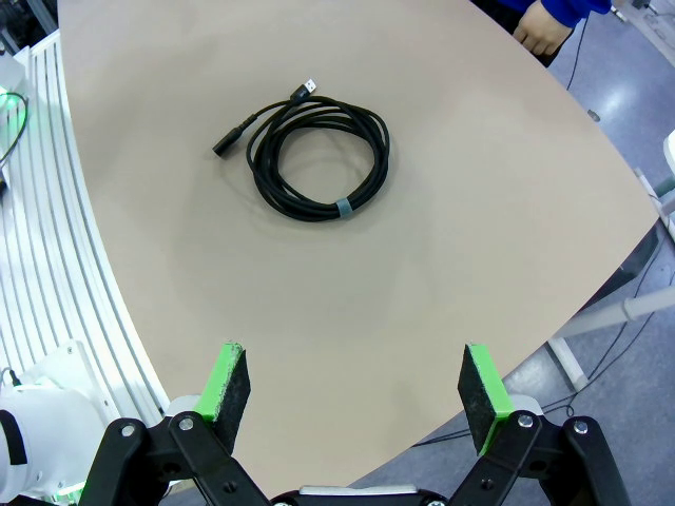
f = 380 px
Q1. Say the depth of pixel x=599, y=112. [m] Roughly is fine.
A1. 1.53

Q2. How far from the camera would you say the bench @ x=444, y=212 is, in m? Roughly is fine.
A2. 0.37

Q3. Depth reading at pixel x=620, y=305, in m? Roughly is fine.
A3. 0.80

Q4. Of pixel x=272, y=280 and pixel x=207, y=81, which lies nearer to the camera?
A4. pixel x=272, y=280

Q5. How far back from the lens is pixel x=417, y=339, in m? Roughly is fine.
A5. 0.33

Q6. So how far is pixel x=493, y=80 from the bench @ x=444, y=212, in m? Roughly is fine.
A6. 0.21

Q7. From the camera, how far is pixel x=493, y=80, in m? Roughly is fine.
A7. 0.42

